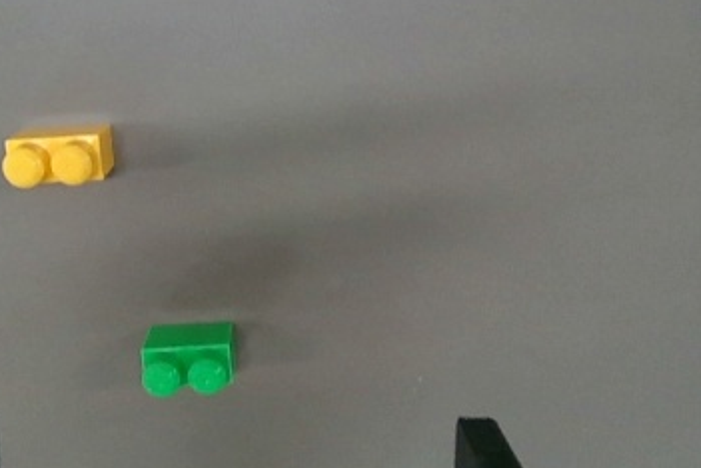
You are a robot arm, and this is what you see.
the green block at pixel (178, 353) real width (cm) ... 6
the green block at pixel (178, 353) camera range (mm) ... 536
